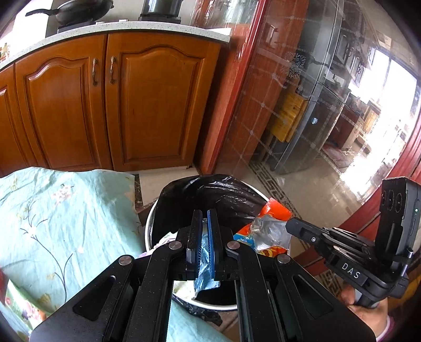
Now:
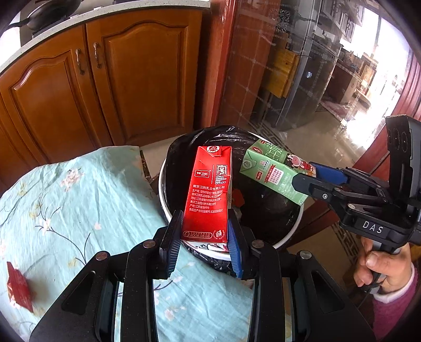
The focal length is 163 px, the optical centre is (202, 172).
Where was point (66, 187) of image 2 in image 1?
[57, 201]
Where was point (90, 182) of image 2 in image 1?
[80, 203]
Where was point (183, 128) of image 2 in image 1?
[183, 161]
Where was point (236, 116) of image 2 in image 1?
[237, 156]
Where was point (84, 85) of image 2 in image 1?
[94, 98]
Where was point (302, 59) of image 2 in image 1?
[310, 104]
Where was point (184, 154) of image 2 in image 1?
[176, 197]
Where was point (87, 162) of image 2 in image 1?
[81, 182]
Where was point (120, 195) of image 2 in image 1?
[107, 225]
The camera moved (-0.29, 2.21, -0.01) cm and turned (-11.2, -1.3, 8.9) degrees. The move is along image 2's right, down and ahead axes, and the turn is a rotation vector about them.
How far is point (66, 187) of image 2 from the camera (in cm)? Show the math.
Same point in image 1: (57, 201)
Lens distortion: too large to triangulate
Estimated depth ≈ 20.2 cm
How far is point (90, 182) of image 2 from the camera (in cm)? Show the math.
Same point in image 1: (80, 203)
Lens distortion: too large to triangulate
Estimated depth ≈ 21.3 cm
